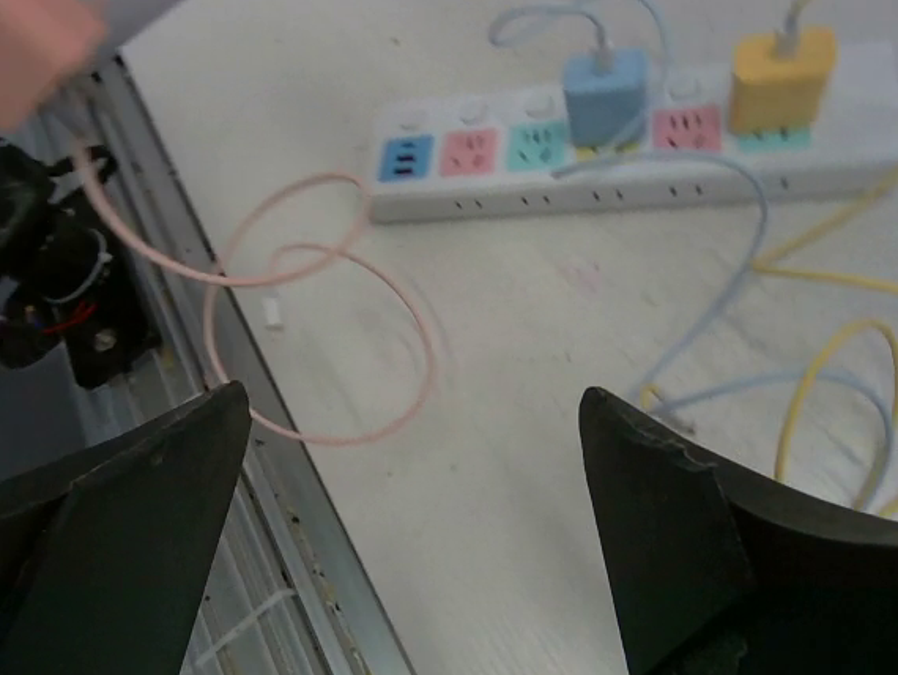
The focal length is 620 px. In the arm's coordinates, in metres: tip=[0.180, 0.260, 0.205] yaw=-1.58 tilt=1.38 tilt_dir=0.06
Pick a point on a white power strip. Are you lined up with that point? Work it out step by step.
White power strip: at (474, 156)
Going straight down, the gripper lands at: (544, 531)
Error right in the picture ≈ -0.021 m
Error up in the picture ≈ 0.216 m
Picture right, in the arm's axes = (cos(yaw), sin(yaw)) = (cos(-1.58), sin(-1.58)) = (-0.009, -1.000)
Picture up, in the arm's axes = (-sin(yaw), cos(yaw)) = (1.000, -0.009)
Move = error right × picture right + error up × picture up = -0.021 × (-0.009, -1.000) + 0.216 × (1.000, -0.009) = (0.216, 0.019) m
Target = tip + move = (0.180, 0.260) + (0.216, 0.019) = (0.396, 0.279) m
Distance to move = √(0.216² + 0.019²) = 0.217 m
Lined up (within 0.02 m)? 0.217 ≥ 0.02, so no
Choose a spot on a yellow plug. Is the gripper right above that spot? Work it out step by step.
Yellow plug: at (775, 90)
Going straight down, the gripper lands at: (544, 531)
Error right in the picture ≈ 0.136 m
Error up in the picture ≈ 0.184 m
Picture right, in the arm's axes = (cos(yaw), sin(yaw)) = (cos(-1.58), sin(-1.58)) = (-0.009, -1.000)
Picture up, in the arm's axes = (-sin(yaw), cos(yaw)) = (1.000, -0.009)
Move = error right × picture right + error up × picture up = 0.136 × (-0.009, -1.000) + 0.184 × (1.000, -0.009) = (0.183, -0.138) m
Target = tip + move = (0.180, 0.260) + (0.183, -0.138) = (0.363, 0.122) m
Distance to move = √(0.183² + (-0.138)²) = 0.229 m
Lined up (within 0.02 m)? 0.229 ≥ 0.02, so no
